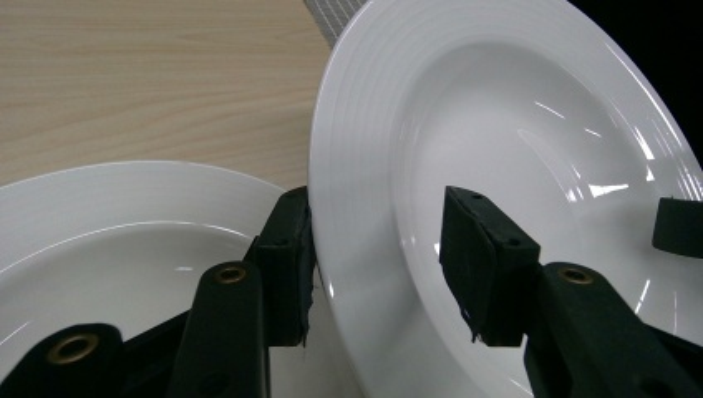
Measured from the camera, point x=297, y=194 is 9.9 centimetres away.
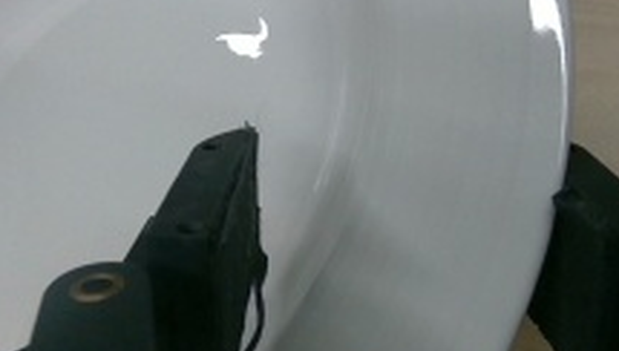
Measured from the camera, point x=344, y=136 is 10.5 centimetres away.
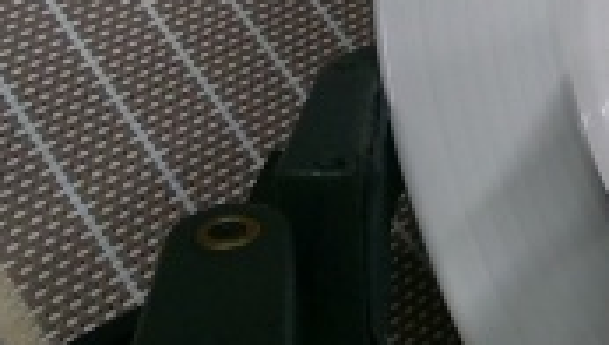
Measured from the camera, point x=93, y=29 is 13.3 centimetres away.
